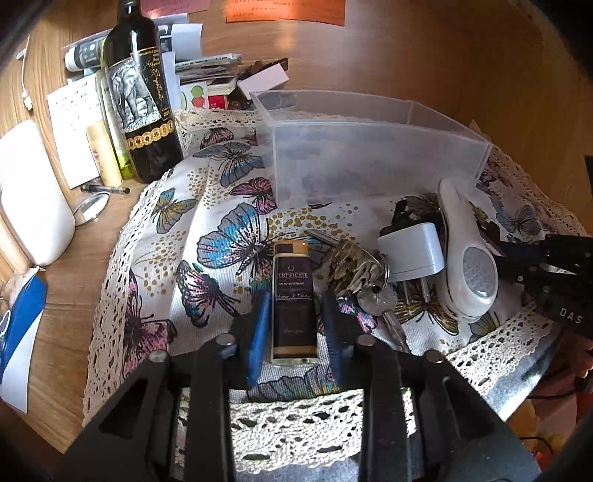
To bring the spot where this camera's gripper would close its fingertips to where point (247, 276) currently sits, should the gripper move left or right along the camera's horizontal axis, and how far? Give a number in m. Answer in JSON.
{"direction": "left", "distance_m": 0.031}

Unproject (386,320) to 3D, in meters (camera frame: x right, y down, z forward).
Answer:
(0.052, 0.046, 0.118)

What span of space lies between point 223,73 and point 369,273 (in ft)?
0.980

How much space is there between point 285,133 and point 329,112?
0.224 meters

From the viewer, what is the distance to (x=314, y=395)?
8.8 centimetres

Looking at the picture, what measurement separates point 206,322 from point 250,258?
0.175ft

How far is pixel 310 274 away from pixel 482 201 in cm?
26.0

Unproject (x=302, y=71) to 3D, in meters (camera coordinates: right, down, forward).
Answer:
(0.012, -0.307, 0.332)

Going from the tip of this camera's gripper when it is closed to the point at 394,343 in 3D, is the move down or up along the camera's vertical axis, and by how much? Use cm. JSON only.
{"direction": "down", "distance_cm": 2.2}

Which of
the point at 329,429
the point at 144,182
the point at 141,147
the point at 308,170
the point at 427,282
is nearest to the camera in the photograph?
the point at 329,429

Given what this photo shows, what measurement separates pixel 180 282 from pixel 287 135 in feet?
0.369

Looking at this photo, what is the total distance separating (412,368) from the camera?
0.063 m

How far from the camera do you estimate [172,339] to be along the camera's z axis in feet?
0.315

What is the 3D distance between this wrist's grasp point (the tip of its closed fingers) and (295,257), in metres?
0.024

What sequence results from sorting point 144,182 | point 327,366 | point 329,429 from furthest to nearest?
point 144,182, point 327,366, point 329,429

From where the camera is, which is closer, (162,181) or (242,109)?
(162,181)

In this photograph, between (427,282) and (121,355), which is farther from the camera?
(427,282)

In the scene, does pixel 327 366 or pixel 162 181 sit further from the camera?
pixel 162 181

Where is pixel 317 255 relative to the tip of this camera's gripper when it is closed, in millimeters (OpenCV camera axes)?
(14, -24, 23)

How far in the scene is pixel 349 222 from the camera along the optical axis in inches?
6.96

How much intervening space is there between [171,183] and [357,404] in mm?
250

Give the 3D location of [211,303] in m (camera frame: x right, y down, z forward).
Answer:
(-0.049, 0.037, 0.122)

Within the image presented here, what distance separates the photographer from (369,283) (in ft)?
0.424

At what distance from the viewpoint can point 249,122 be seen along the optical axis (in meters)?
0.286

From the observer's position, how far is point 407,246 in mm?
120

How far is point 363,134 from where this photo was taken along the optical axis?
146mm

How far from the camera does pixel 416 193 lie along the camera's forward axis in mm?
210
